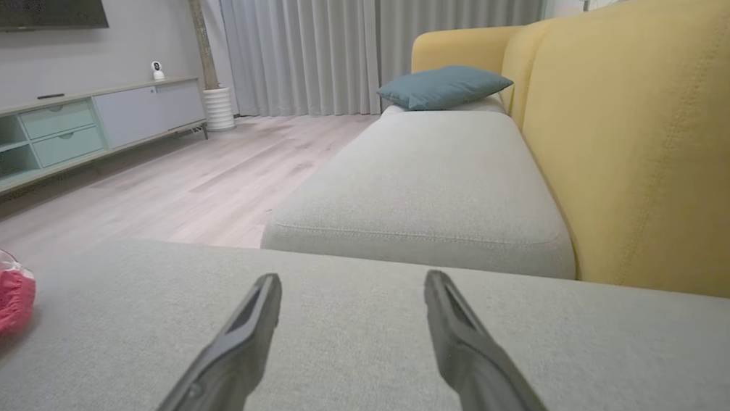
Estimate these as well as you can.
Q1. Not the pixel distance, the real one: how far is point (231,154) from point (422,86), in m? Reply in plain English.
A1. The estimated distance from point (422,86) to point (231,154) is 1.52 metres.

Q2. Not the pixel distance, the real one: how far is point (426,361) from point (122,176), in m? Reply in plain English.
A2. The estimated distance from point (122,176) to point (426,361) is 2.53 metres.

Q3. Not the pixel distance, the real one: how far is point (178,101) from point (426,373), in m? Reply in plain English.
A3. The estimated distance from point (426,373) to point (178,101) is 3.06 metres.

Q4. Is it point (178,101) or point (122,176) that's farther from the camera? Reply in plain English.
A4. Of point (178,101) and point (122,176), the one with the larger depth is point (178,101).

Q5. I need to know: is point (204,144) over 1.8 metres from the camera?
A5. yes

Q6. Estimate the camera's range to point (422,86). Measure in m. Reply in plain English.
A6. The range from the camera to point (422,86) is 1.66 metres.

